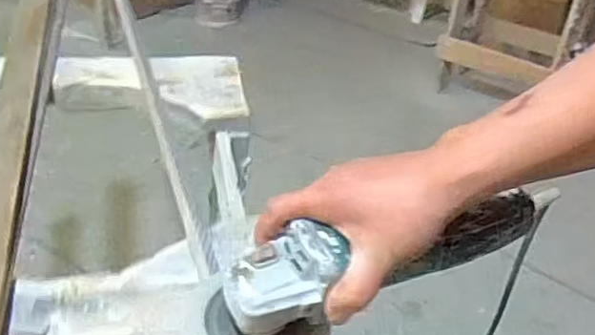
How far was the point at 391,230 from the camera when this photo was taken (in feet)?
1.34

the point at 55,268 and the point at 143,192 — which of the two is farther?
the point at 143,192

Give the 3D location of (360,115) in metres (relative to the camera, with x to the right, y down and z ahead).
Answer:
(0.248, -0.202, 2.431)

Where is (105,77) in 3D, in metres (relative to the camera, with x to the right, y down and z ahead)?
(-0.257, -0.119, 0.851)

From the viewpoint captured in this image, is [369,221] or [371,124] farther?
[371,124]

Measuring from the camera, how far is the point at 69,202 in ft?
5.68

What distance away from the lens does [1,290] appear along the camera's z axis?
508mm

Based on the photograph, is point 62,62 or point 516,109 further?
point 62,62

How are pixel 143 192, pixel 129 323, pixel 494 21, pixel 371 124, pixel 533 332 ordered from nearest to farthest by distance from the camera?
pixel 129 323 → pixel 533 332 → pixel 143 192 → pixel 371 124 → pixel 494 21

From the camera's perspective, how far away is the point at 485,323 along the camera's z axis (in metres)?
1.44

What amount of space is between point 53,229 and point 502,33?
2058mm

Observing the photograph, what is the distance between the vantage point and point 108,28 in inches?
109.86

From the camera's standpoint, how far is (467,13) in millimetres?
2725

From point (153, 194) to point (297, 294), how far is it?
4.890 feet

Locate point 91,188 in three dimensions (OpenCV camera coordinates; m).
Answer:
(-0.579, 0.061, 1.764)

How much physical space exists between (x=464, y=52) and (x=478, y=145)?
89.17 inches

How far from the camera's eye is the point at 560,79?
0.39m

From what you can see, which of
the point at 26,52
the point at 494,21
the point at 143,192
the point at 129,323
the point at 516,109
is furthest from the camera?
the point at 494,21

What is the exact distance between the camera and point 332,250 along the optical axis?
0.42 metres

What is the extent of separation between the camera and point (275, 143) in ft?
7.31

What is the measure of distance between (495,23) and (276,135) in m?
1.21

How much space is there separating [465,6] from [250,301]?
2.54 m

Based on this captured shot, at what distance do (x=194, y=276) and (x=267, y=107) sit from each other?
184.1 centimetres
